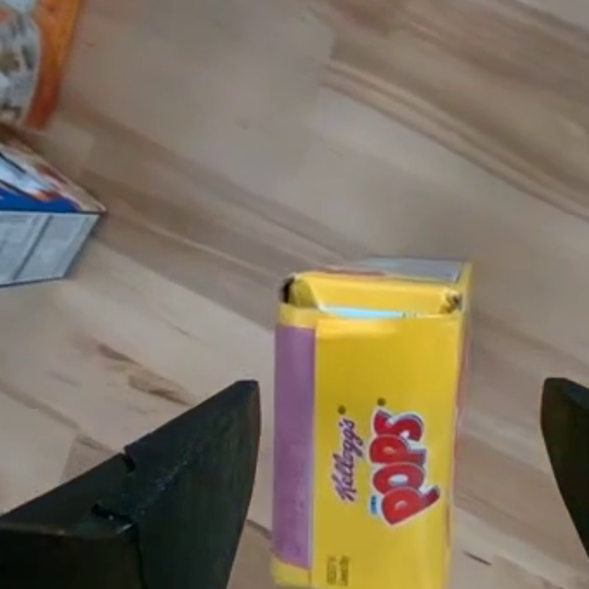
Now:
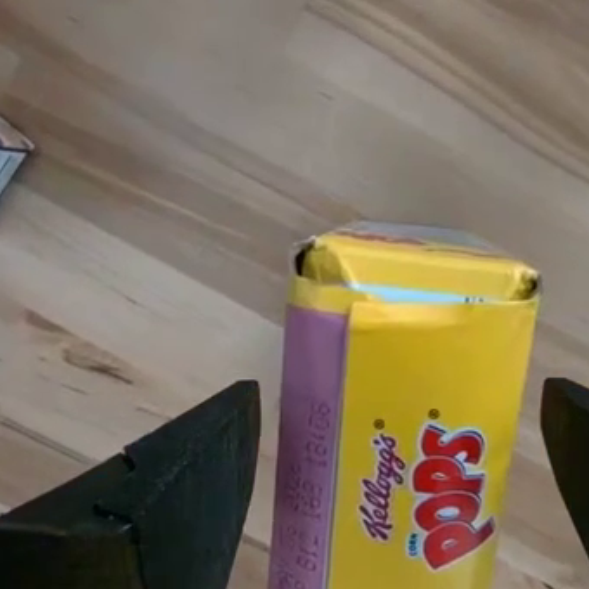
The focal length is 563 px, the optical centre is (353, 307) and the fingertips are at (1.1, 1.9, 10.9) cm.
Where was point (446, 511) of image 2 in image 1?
[396, 478]
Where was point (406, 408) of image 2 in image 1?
[361, 397]
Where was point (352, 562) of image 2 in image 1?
[329, 519]
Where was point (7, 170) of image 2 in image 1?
[85, 229]
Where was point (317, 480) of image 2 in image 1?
[300, 455]
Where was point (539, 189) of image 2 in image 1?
[532, 223]
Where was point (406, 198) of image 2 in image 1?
[415, 236]
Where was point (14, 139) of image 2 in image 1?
[90, 204]
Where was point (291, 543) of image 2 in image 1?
[285, 505]
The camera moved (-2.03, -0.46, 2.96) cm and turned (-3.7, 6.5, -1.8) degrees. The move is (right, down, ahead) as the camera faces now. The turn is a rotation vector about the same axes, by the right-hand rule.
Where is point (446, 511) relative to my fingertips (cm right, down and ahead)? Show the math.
In image 1: (396, 478)
Lens distortion: small
Corrected for the turn = (396, 478) rotated by (3.7, -6.5, 1.8) degrees = (327, 439)
Parallax in x = 327 - 446 = -119 px
Pixels from centre = 327 - 353 = -26 px
Depth = (focal length × move right - pixels from centre × move ahead) / parallax = (563 × (-2.03) - (-26) × 2.96) / (-119) = (-1142.89 - (-76.96)) / (-119) = -1065.93 / (-119) = 9.0 cm
Right of the camera = (x - centre x) × depth / focal length = (446 - 353) × 9.0 / 563 = 1.5 cm
Down from the camera = (y - centre y) × depth / focal length = (511 - 307) × 9.0 / 563 = 3.3 cm
From the fingertips = (right, down, depth) - fingertips = (1.5, 3.3, 9.0) - (1.1, 1.9, 10.9) = (0.4, 1.4, -1.9) cm
Would the fingertips close on that exact spot? yes
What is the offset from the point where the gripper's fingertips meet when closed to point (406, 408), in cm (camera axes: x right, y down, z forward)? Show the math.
In image 1: (361, 397)
Lens distortion: small
Corrected for the turn = (361, 397) rotated by (3.7, -6.5, 1.8) degrees = (295, 360)
Parallax in x = 295 - 406 = -111 px
Pixels from centre = 295 - 353 = -58 px
Depth = (focal length × move right - pixels from centre × move ahead) / parallax = (563 × (-2.03) - (-58) × 2.96) / (-111) = (-1142.89 - (-171.68)) / (-111) = -971.21 / (-111) = 8.7 cm
Right of the camera = (x - centre x) × depth / focal length = (406 - 353) × 8.7 / 563 = 0.8 cm
Down from the camera = (y - centre y) × depth / focal length = (408 - 307) × 8.7 / 563 = 1.6 cm
From the fingertips = (right, down, depth) - fingertips = (0.8, 1.6, 8.7) - (1.1, 1.9, 10.9) = (-0.3, -0.3, -2.2) cm
Would the fingertips close on that exact spot? maybe
